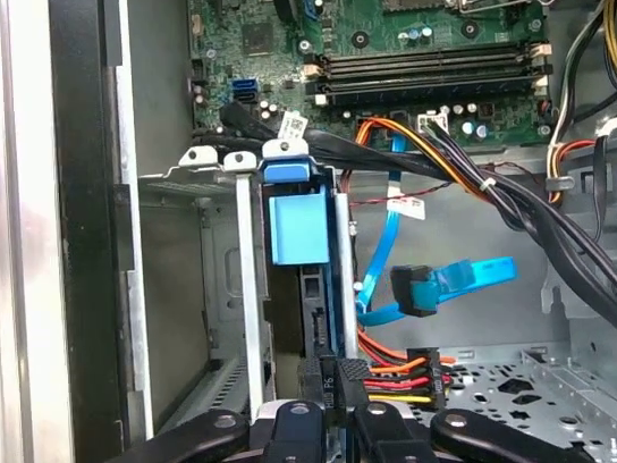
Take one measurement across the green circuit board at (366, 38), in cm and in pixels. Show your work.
Real span ≈ 24.4 cm
Edge pixels: (191, 38), (544, 38)
Span in pixels = 544 - 191 = 353 px
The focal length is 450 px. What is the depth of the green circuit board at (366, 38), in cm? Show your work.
Distance from the camera = focal length × real span / span in pixels = 450 × 24.4 / 353 = 31.1 cm
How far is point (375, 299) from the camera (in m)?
0.327
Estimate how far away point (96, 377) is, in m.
0.159
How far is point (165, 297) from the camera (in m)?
0.248
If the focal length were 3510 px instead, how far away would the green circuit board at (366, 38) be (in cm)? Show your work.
Distance from the camera = focal length × real span / span in pixels = 3510 × 24.4 / 353 = 242.6 cm
